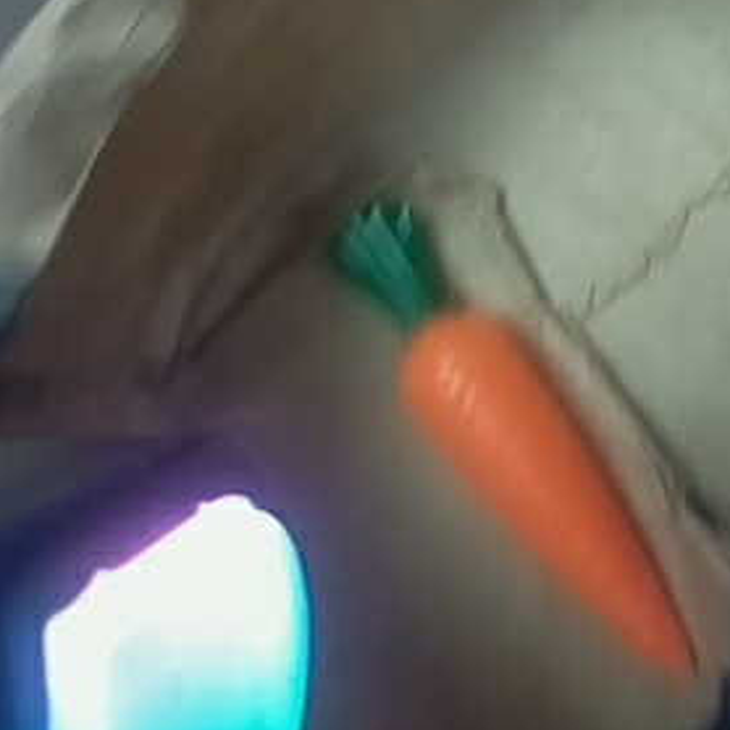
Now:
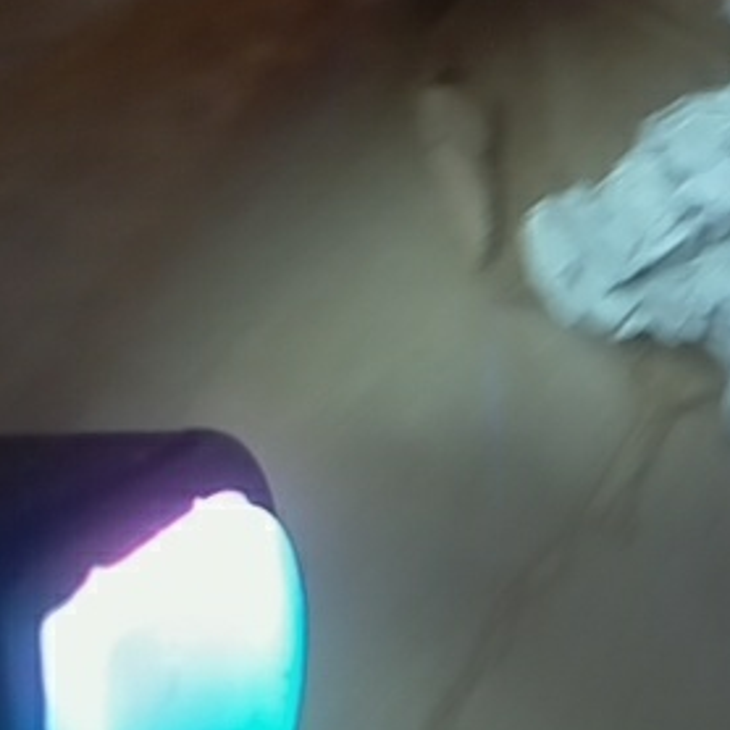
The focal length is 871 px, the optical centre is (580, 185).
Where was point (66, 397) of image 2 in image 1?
out of view
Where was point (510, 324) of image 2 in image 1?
out of view
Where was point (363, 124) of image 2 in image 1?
out of view
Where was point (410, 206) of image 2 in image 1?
out of view
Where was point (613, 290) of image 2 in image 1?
out of view
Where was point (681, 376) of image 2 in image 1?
out of view
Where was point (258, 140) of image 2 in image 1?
out of view
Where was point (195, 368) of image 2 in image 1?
out of view
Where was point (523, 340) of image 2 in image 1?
out of view
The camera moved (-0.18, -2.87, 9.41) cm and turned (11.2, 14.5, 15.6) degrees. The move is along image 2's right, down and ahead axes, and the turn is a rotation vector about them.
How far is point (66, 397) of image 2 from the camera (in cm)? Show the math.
Match in image 1: out of view, so can't triangulate
Estimated depth ~ 13.0 cm
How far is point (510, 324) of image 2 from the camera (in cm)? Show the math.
Match in image 1: out of view, so can't triangulate
Estimated depth ~ 14.2 cm
